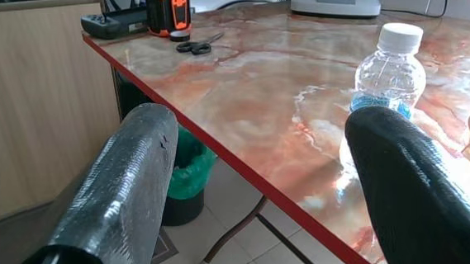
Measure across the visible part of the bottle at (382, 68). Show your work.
True span ≈ 5.2 cm
Edges: (359, 64), (425, 76)
Span in the image = √((425 − 359)² + (76 − 64)²) = 67 px
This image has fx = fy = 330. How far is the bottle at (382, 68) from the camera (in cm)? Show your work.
Distance = focal length × true span ÷ span in the image = 330 × 5.2 ÷ 67 = 25.6 cm
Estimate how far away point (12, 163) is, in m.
1.029
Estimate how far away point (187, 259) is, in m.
1.004
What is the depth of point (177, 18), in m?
0.669
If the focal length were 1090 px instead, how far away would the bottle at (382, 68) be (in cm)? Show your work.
Distance = focal length × true span ÷ span in the image = 1090 × 5.2 ÷ 67 = 84.6 cm
